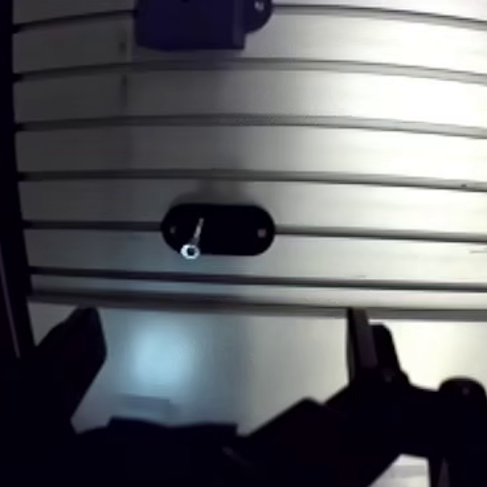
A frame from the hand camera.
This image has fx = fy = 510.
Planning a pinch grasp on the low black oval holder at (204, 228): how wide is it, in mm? 45 millimeters.
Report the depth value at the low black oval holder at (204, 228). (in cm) 45.0 centimeters.
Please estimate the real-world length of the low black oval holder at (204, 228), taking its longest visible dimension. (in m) 0.105 meters.
